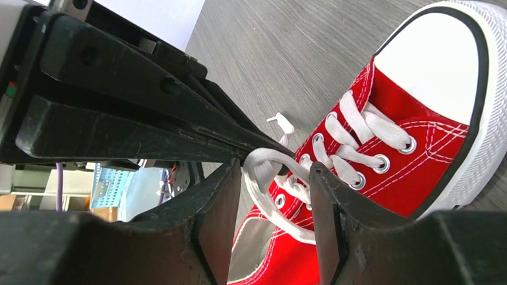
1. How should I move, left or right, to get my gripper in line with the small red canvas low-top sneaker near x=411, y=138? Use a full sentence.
The side of the gripper that the small red canvas low-top sneaker near x=411, y=138 is on is the right.
